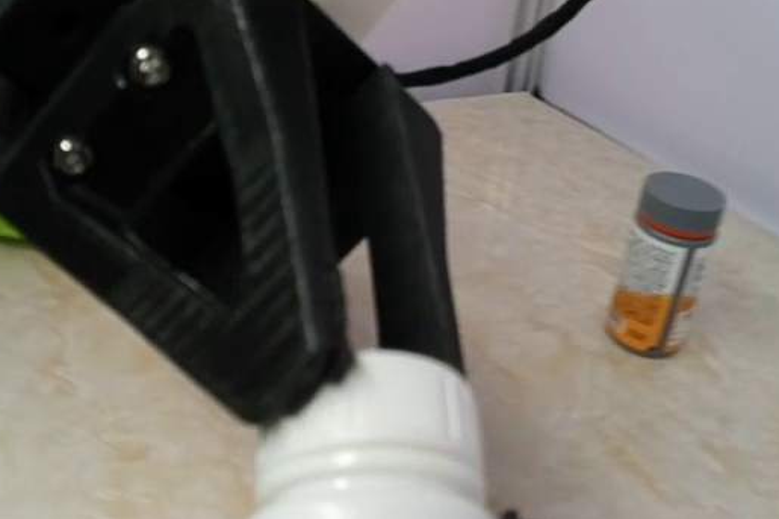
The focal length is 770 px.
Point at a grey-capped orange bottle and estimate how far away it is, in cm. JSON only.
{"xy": [681, 212], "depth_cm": 42.1}
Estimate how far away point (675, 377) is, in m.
0.449
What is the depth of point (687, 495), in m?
0.360
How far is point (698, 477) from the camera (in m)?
0.373
